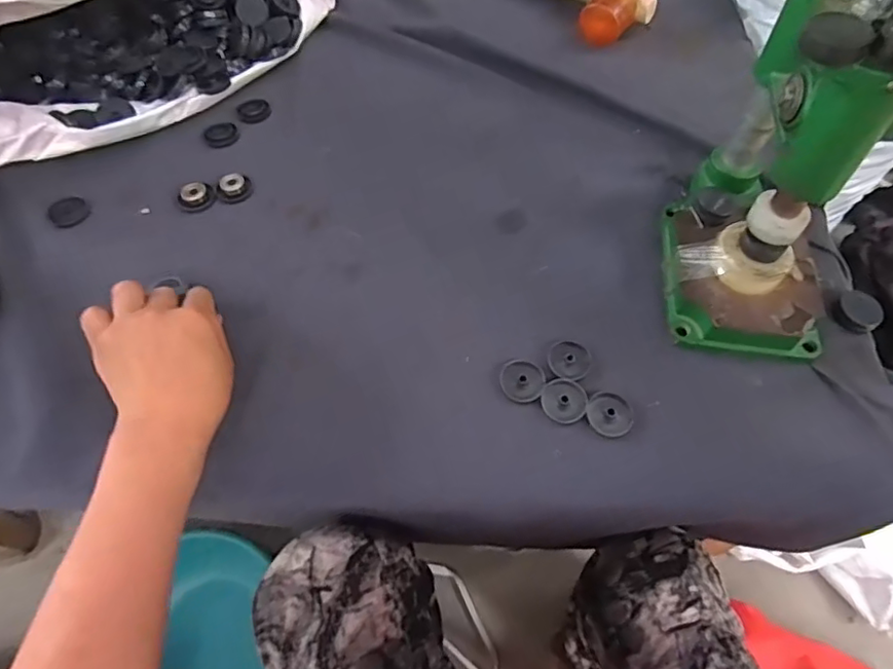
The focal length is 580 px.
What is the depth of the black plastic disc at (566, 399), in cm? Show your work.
Edges: (540, 401), (587, 401)
Real size ~ 3.5 cm
Size in pixels = 587 - 540 = 47 px
Distance from the camera = focal length * real size / size in pixels = 580 * 3.5 / 47 = 43.2 cm
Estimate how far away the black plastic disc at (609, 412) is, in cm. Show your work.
Edges: (585, 416), (633, 416)
Real size ~ 3.5 cm
Size in pixels = 633 - 585 = 48 px
Distance from the camera = focal length * real size / size in pixels = 580 * 3.5 / 48 = 42.3 cm
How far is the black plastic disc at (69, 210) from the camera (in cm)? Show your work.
Edges: (47, 212), (91, 212)
Real size ~ 4.0 cm
Size in pixels = 91 - 47 = 44 px
Distance from the camera = focal length * real size / size in pixels = 580 * 4.0 / 44 = 52.7 cm
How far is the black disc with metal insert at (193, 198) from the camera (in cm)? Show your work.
Edges: (176, 197), (215, 197)
Real size ~ 3.6 cm
Size in pixels = 215 - 176 = 39 px
Distance from the camera = focal length * real size / size in pixels = 580 * 3.6 / 39 = 53.5 cm
